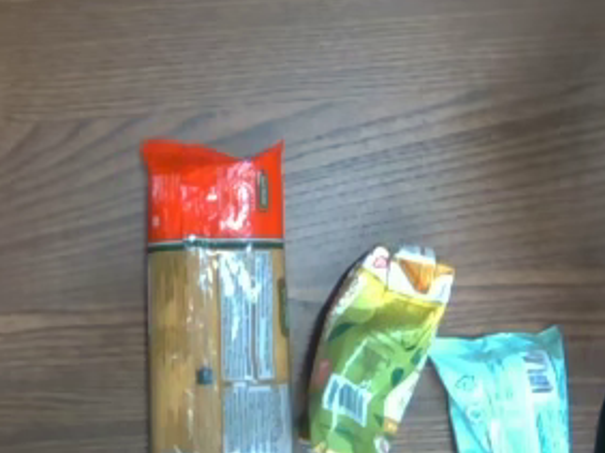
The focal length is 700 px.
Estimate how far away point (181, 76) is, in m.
0.474
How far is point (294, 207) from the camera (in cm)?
45.5
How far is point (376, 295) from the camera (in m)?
0.409
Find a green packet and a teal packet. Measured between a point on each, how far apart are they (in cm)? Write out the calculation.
Green packet: at (391, 299), depth: about 40.7 cm
Teal packet: at (500, 368), depth: about 41.6 cm
Gap in the image plane: about 8.1 cm
Depth gap = 41.6 - 40.7 = 0.9 cm
Total distance = sqrt(gap in the image plane^2 + depth gap^2) = sqrt(8.1^2 + 0.9^2) = 8.1 cm
